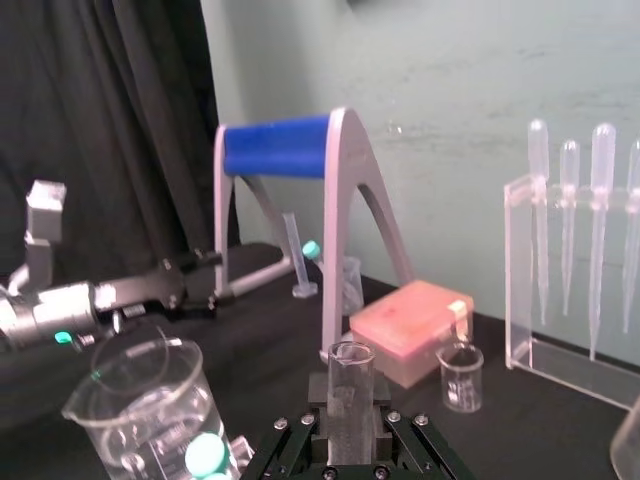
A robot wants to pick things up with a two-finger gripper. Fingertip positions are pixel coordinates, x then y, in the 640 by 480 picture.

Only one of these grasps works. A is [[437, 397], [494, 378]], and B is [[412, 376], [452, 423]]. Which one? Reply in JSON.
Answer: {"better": "A", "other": "slips"}

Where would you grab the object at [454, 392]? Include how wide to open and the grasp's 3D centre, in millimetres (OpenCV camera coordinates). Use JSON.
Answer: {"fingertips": [[437, 394], [483, 368]], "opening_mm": 58, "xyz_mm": [129, 127, 370]}

